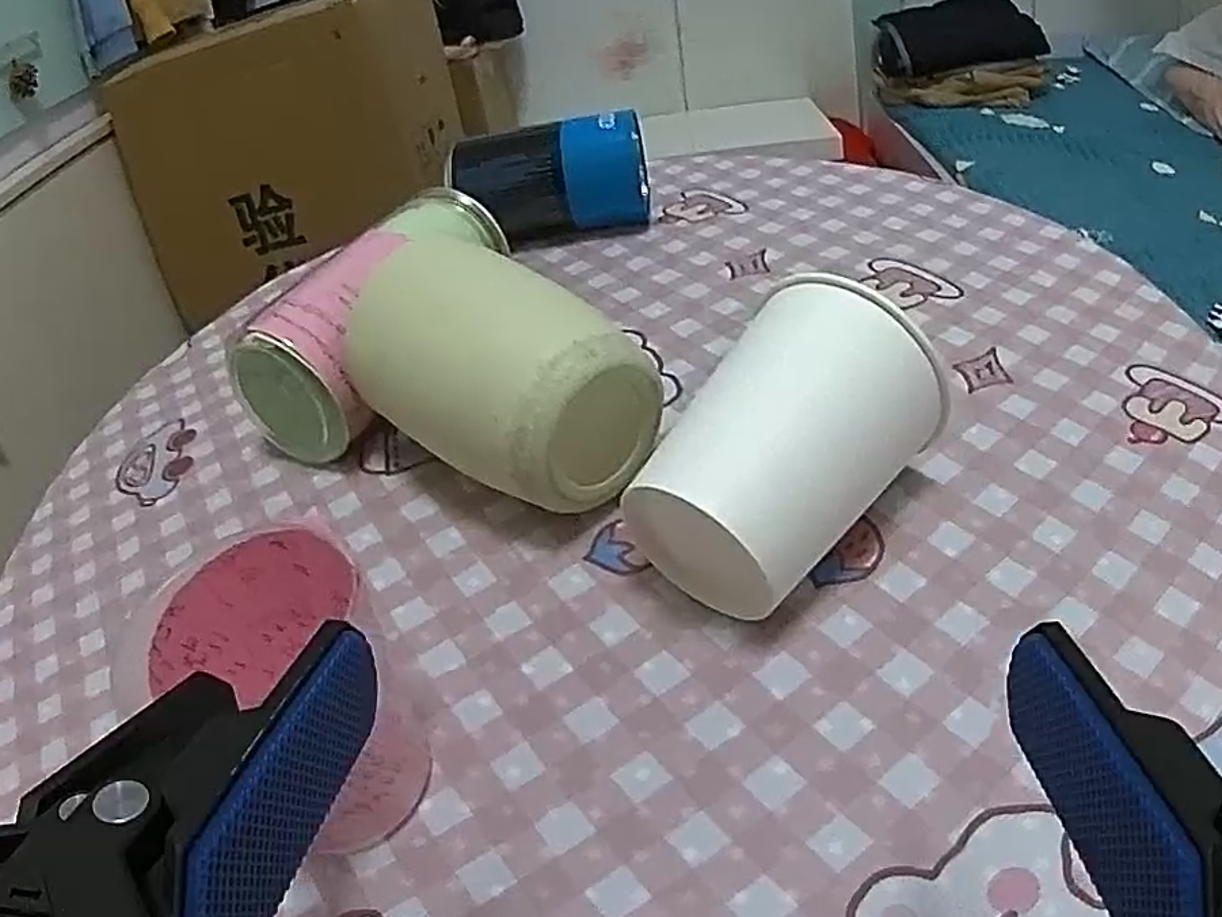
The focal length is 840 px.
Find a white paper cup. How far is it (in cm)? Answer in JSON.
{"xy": [796, 444], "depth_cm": 22.2}
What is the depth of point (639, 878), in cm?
17.7
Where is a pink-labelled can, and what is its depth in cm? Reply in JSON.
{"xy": [308, 349], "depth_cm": 29.5}
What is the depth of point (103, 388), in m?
0.952
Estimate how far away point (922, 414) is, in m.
0.246
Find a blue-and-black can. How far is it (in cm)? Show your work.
Location: (559, 175)
Edge pixels: (540, 124), (557, 237)
Span in pixels = sqrt((557 - 540)^2 + (237 - 124)^2) = 114 px
Actual span: about 6.5 cm
Distance from the camera = focal length * actual span / span in pixels = 840 * 6.5 / 114 = 47.9 cm
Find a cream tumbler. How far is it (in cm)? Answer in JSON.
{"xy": [505, 389], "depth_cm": 25.1}
